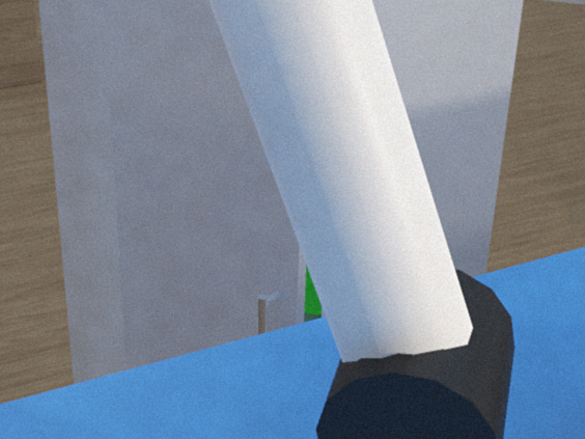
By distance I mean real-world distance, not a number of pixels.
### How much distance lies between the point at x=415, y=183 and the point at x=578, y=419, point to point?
33 centimeters

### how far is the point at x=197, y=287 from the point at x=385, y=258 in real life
98 centimeters

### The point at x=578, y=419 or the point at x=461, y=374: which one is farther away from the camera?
the point at x=578, y=419

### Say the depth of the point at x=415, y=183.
47 centimeters

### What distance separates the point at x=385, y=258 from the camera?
47 centimeters

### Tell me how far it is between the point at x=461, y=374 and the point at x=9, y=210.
228 centimeters

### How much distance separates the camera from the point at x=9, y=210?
264 centimeters

